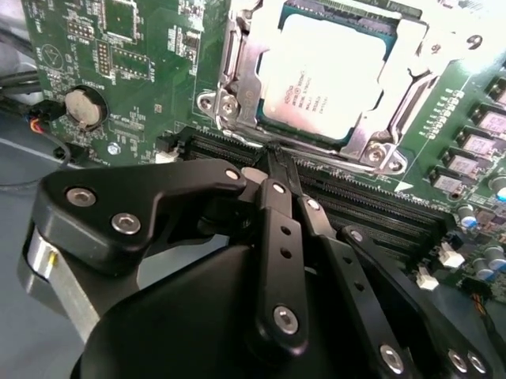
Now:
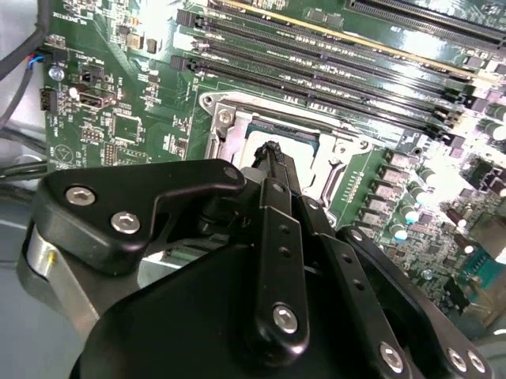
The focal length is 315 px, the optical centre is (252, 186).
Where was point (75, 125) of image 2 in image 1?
[58, 14]
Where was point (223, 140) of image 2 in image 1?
[246, 32]
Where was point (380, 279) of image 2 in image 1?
on the gripper
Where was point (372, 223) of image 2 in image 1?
[464, 171]
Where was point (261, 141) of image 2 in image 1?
[303, 34]
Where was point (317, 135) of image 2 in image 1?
[394, 23]
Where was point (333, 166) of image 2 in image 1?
[414, 78]
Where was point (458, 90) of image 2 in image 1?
out of view
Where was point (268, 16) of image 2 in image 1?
out of view
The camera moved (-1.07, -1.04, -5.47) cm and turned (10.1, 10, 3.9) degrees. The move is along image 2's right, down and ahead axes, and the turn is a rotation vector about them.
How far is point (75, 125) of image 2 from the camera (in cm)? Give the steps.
Same point in image 1: (58, 14)
Lens distortion: small
Corrected for the turn = (58, 14) rotated by (-10.1, -10, -3.9) degrees = (-18, 79)
Disparity in x = -18 - 75 = -93 px
Pixels from centre = -18 - 252 = -270 px
Depth = (focal length * move right - pixels from centre * move ahead) / disparity = (315 * (-1.07) - (-270) * (-5.47)) / (-93) = (-337.05 - 1476.9) / (-93) = -1813.95 / (-93) = 19.5 cm
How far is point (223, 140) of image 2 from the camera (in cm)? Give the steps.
Same point in image 1: (246, 32)
Lens distortion: small
Corrected for the turn = (246, 32) rotated by (-10.1, -10, -3.9) degrees = (184, 96)
Disparity in y = 96 - 140 = -44 px
Pixels from centre = 96 - 186 = -90 px
Depth = (focal length * move down - pixels from centre * move ahead) / disparity = (315 * (-1.04) - (-90) * (-5.47)) / (-44) = (-327.6 - 492.3) / (-44) = -819.9 / (-44) = 18.6 cm
